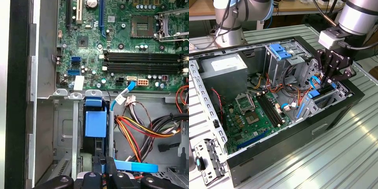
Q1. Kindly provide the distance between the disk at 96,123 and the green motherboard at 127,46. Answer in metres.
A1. 0.194m.

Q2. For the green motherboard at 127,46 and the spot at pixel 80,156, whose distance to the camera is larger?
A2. The green motherboard at 127,46.

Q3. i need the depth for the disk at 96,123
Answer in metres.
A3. 0.169m.

